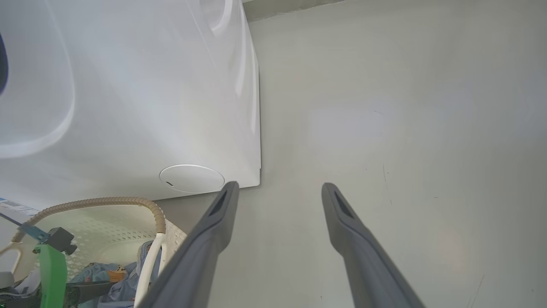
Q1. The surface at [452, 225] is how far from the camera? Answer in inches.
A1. It's roughly 12.0 in from the lens.

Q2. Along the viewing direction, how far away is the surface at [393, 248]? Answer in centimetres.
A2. It's about 30.8 cm away.

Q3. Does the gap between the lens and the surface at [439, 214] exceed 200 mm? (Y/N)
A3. Y

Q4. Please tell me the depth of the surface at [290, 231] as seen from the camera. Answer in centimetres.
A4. 35.4 cm or so.

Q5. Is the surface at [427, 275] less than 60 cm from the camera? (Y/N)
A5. Y

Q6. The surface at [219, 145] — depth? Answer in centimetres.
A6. 28.5 cm, roughly.

